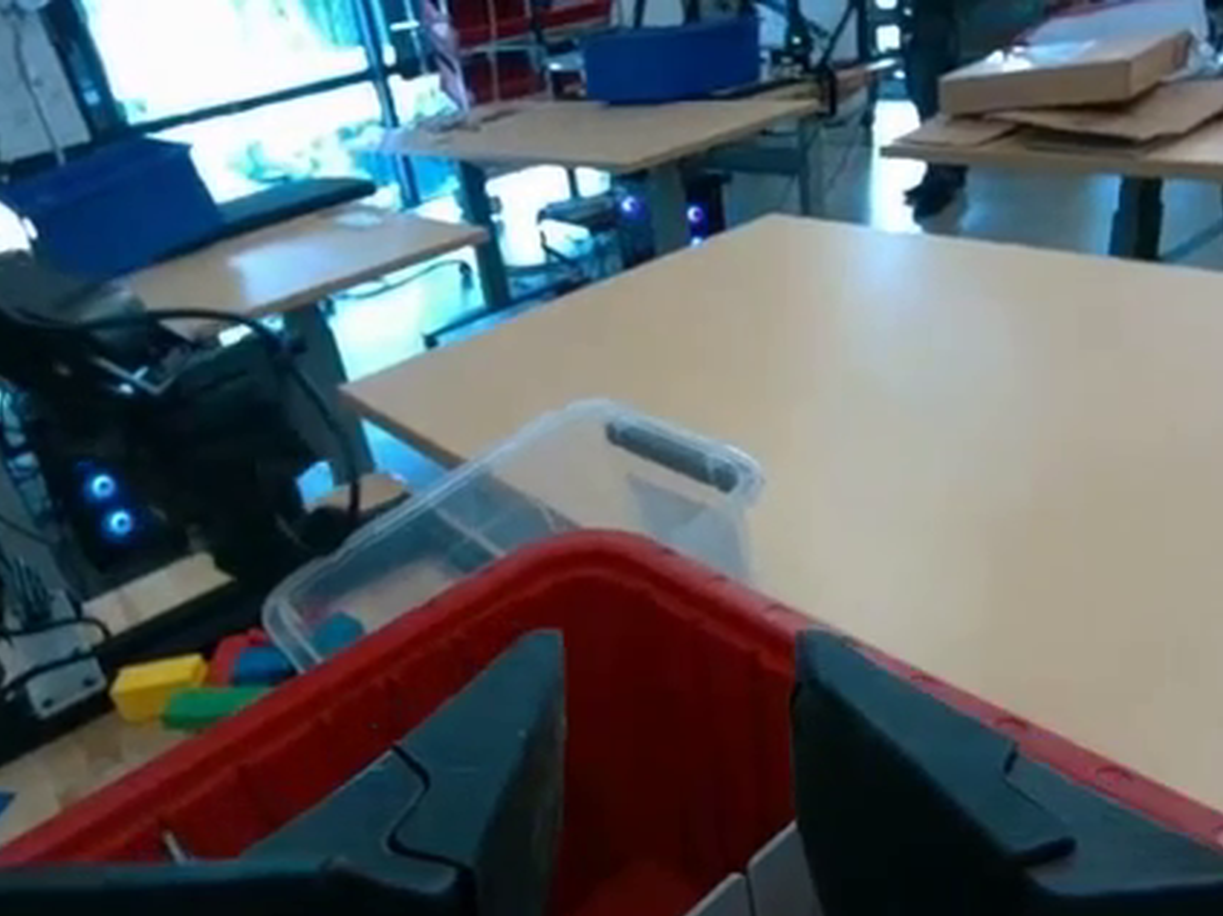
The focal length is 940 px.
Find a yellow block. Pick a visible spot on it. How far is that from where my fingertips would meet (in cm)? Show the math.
Where the fingertips would meet: at (695, 669), depth ≈ 10.9 cm
Yellow block: at (151, 680), depth ≈ 68.4 cm
Forward = object depth − fingertip depth = 68.4 − 10.9 = 57.5 cm
Right of the fingertips ≈ -34.1 cm
Down from the fingertips ≈ 10.7 cm
Total distance = √(forward² + right² + down²) = √(57.5² + (-34.1)² + 10.7²) = 67.7 cm
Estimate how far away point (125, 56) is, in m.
3.980
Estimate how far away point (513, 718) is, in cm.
8.1
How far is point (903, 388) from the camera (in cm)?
85.8
